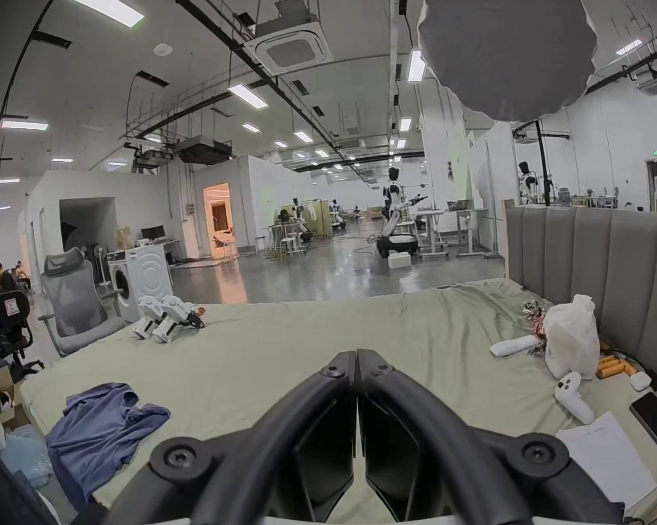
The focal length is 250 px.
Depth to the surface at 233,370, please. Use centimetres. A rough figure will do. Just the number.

69

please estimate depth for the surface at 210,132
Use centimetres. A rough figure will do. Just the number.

649

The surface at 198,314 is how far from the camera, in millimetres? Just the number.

1190

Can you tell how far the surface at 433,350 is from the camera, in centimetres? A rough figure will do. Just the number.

64

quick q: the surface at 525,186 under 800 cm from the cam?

Yes

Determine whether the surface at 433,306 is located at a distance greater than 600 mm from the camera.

Yes

